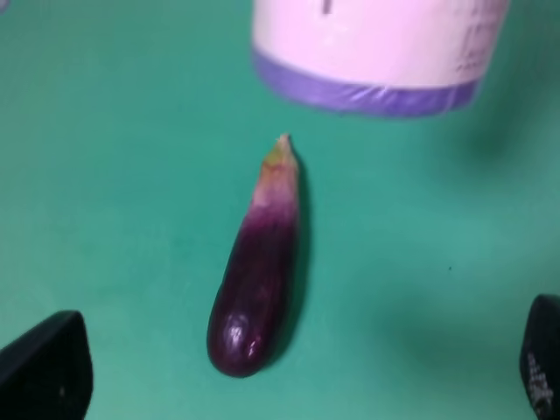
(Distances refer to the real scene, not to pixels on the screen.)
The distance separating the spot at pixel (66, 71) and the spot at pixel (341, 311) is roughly 12 in.
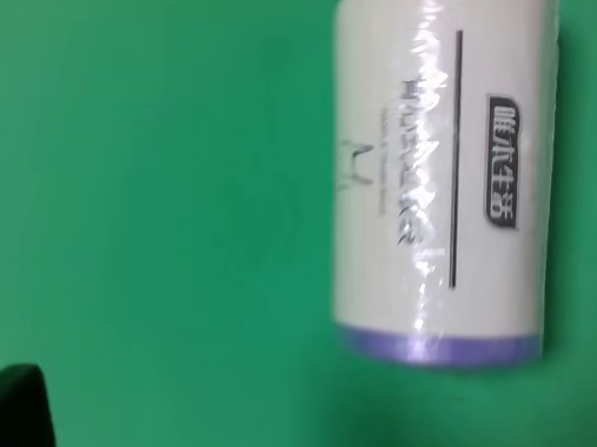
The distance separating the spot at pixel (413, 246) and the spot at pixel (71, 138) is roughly 5 in.
